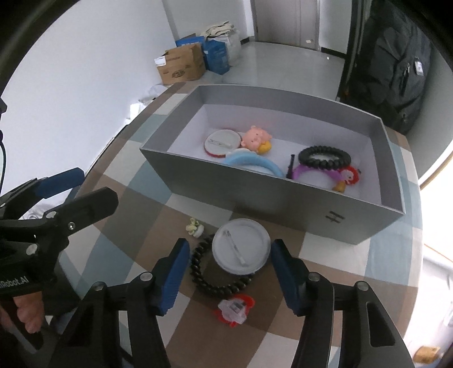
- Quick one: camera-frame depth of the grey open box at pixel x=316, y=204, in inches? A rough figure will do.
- Maybe 4 in.
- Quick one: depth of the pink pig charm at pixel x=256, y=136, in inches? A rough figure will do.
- Maybe 6 in.
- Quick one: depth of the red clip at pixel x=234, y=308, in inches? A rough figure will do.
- Maybe 4 in.
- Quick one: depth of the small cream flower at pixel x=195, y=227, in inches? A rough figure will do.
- Maybe 5 in.
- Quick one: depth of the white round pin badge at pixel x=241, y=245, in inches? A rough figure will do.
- Maybe 5 in.
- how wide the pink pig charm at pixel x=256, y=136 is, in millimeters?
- I'd put it at 28 mm.
